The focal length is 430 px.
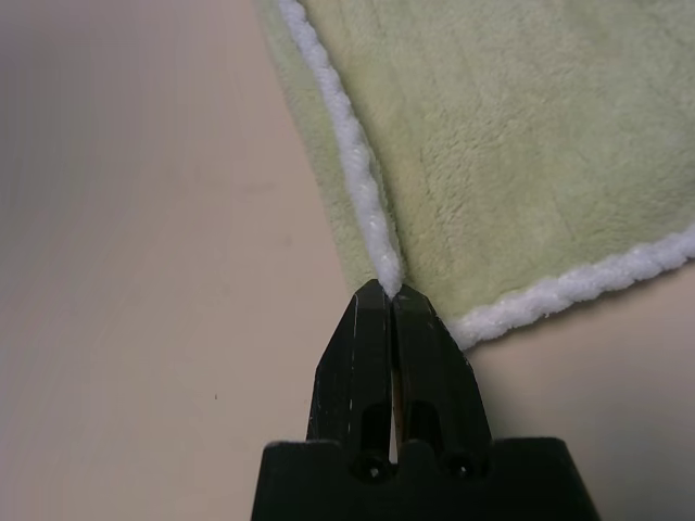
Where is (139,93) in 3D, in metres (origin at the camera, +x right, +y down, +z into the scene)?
(-0.084, -0.071, 0.174)

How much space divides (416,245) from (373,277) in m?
0.016

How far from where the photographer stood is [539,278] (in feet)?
0.394

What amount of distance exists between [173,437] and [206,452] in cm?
1.2

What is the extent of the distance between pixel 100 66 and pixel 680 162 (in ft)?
0.712

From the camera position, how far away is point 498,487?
60 millimetres

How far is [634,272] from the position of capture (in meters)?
0.117

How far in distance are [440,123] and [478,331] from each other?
68 mm

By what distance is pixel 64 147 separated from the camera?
0.172 m

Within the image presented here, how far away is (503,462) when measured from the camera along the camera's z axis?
64mm

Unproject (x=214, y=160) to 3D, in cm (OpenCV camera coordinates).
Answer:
(-4.8, -3.9, 16.0)

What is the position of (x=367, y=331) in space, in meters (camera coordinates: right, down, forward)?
(0.006, 0.015, 0.098)

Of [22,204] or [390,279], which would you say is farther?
[22,204]

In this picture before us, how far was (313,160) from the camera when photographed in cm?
15.1

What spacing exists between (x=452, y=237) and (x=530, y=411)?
0.179 feet

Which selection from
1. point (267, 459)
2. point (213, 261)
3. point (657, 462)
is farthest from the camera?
point (213, 261)

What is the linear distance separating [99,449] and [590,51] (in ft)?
0.666

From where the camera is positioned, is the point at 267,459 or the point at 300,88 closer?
the point at 267,459

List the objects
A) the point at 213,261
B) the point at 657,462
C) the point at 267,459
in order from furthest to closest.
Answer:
the point at 213,261 > the point at 657,462 > the point at 267,459

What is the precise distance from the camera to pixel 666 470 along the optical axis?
112 millimetres

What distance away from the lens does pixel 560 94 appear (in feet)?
0.437

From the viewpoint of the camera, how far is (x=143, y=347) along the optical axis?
5.66 inches

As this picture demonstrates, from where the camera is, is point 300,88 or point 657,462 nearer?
point 657,462
